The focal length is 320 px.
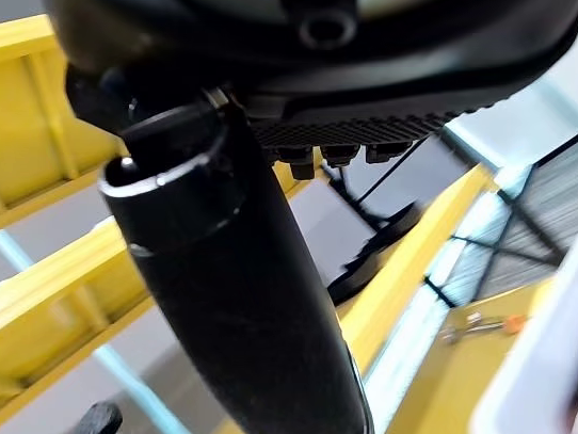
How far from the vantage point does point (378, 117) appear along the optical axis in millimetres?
68

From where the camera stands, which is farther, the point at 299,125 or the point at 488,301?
the point at 488,301

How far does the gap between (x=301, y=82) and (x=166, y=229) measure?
3.6 centimetres

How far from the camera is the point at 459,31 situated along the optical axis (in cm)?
4.9

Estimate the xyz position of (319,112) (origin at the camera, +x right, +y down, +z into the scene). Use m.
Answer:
(0.006, -0.020, 0.064)

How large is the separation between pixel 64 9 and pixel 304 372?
0.267 feet

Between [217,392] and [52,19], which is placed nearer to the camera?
[52,19]

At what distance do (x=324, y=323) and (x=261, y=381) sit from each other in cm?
2.0

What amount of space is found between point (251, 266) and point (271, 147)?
3.7cm

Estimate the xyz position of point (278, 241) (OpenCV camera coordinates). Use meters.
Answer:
(-0.002, 0.005, 0.067)

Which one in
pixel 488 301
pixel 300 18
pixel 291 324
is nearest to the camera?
pixel 300 18

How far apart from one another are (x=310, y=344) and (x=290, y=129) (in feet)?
0.16

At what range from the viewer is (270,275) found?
67mm

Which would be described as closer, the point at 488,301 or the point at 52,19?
the point at 52,19

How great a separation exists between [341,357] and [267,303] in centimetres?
2.8

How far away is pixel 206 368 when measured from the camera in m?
0.07

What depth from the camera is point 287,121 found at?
0.07 meters

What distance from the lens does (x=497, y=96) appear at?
2.29 inches

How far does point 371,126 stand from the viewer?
0.07 metres

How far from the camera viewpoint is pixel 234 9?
0.05 metres

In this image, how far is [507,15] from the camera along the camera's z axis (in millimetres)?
47

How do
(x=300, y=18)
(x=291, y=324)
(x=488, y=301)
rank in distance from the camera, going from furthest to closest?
(x=488, y=301), (x=291, y=324), (x=300, y=18)

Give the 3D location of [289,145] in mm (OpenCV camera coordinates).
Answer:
(0, -19, 85)
